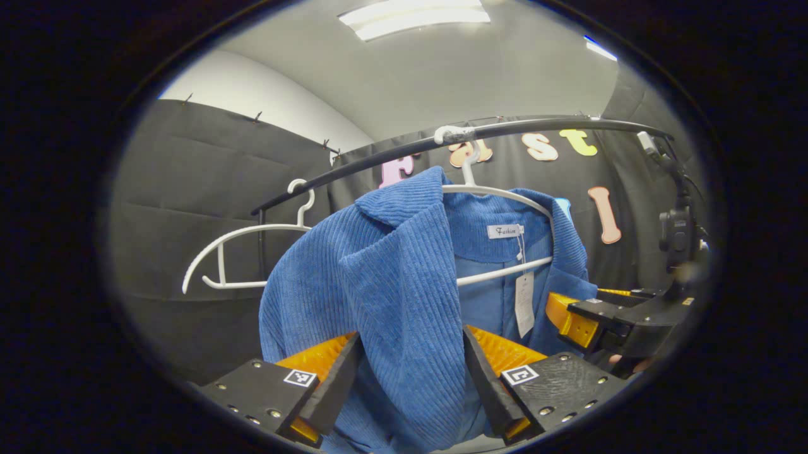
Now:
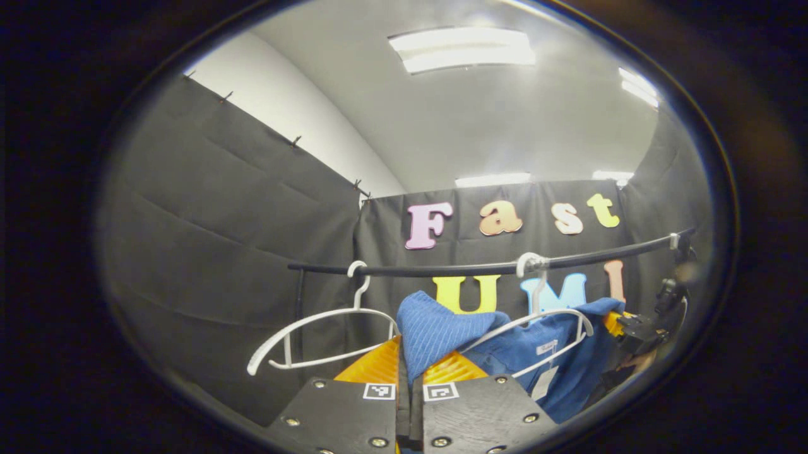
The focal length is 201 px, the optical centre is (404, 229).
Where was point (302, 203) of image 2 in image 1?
[272, 169]
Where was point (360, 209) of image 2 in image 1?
[331, 165]
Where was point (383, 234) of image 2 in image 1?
[355, 184]
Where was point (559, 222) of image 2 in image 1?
[532, 150]
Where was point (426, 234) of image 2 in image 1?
[397, 175]
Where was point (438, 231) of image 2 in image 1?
[408, 170]
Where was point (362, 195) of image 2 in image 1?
[332, 153]
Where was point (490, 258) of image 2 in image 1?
hidden
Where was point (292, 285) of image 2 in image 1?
[275, 248]
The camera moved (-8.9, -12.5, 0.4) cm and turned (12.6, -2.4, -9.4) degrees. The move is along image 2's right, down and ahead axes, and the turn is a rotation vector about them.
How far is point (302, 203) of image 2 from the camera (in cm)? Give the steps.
Same point in image 1: (272, 169)
Lens distortion: too large to triangulate
Estimated depth ~ 105.3 cm
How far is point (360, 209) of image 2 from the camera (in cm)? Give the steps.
Same point in image 1: (331, 165)
Lens distortion: too large to triangulate
Estimated depth ~ 149.9 cm
